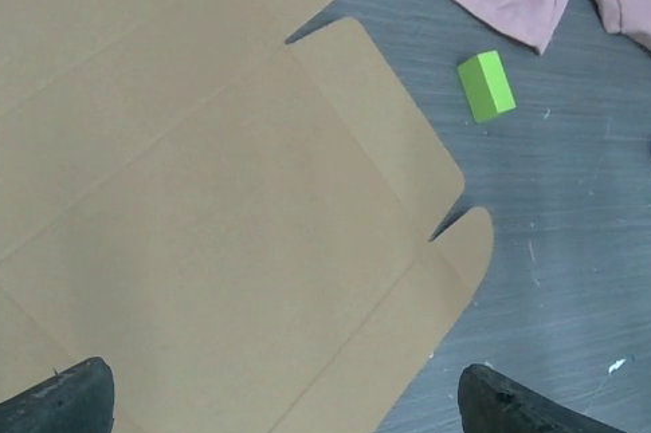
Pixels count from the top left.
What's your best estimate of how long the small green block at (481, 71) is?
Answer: 5.2 cm.
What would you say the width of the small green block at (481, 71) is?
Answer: 3.4 cm.
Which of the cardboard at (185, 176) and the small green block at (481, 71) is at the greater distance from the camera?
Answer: The small green block.
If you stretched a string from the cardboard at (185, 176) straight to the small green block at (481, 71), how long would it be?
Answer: 26.8 cm.
